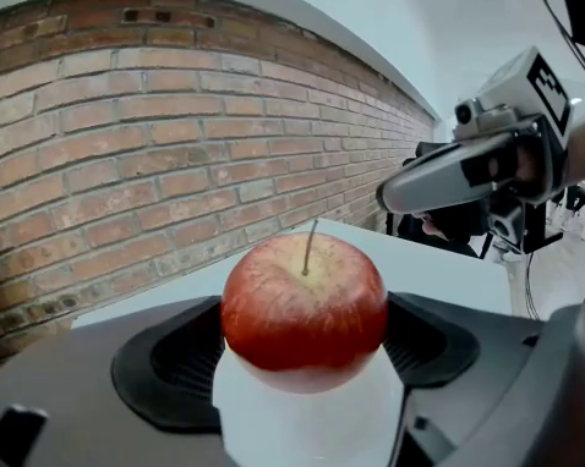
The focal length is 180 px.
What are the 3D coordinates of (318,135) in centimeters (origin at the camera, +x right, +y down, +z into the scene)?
(9.1, -35.1, 59.6)

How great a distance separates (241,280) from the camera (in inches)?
2.59

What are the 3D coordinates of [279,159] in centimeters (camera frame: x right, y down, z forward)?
(-4.0, -21.9, 52.0)

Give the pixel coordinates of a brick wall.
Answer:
(98, 146)

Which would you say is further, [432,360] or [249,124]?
[249,124]

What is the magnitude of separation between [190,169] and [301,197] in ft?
1.173

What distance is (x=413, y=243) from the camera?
0.445 m

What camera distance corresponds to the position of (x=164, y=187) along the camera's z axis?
13.73 inches

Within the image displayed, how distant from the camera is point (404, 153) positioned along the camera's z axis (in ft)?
4.077

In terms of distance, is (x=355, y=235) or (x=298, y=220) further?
(x=298, y=220)

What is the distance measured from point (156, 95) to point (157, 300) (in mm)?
429

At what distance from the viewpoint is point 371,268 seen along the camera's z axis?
2.83 inches

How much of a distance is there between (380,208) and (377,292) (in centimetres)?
116.2

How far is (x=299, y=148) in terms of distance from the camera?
556 millimetres

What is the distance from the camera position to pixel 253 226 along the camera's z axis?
0.524 metres

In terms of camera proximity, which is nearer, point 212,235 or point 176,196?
point 176,196

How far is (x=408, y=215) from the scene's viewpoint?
3.660 feet

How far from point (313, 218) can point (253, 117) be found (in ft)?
1.312

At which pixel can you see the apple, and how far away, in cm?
(304,305), 5.7 cm
